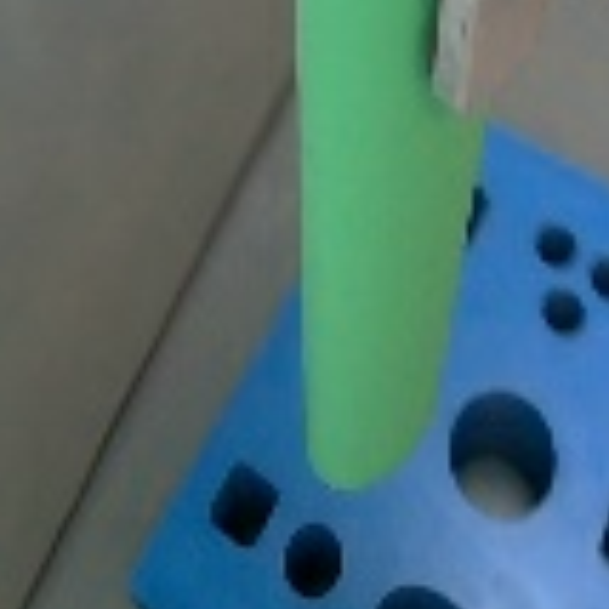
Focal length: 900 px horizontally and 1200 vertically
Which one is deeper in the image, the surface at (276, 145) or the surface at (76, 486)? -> The surface at (276, 145).
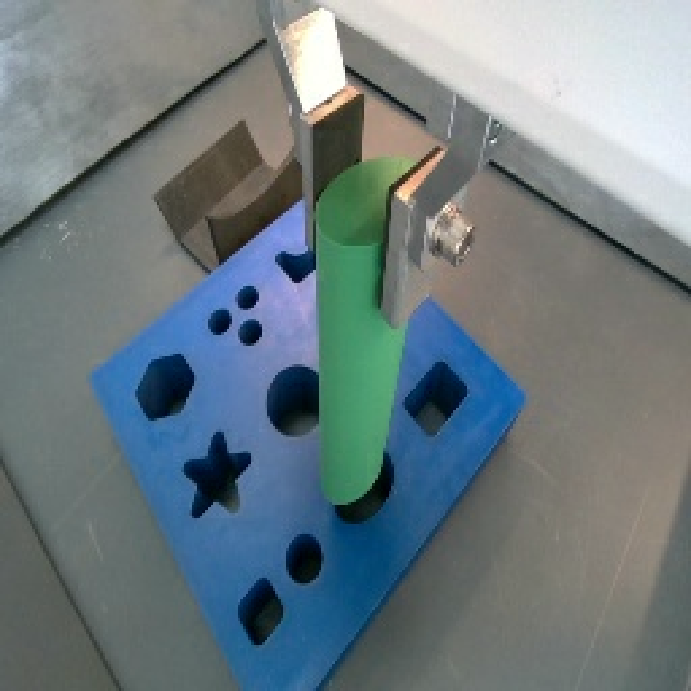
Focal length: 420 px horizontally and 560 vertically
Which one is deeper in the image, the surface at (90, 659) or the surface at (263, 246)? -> The surface at (263, 246).
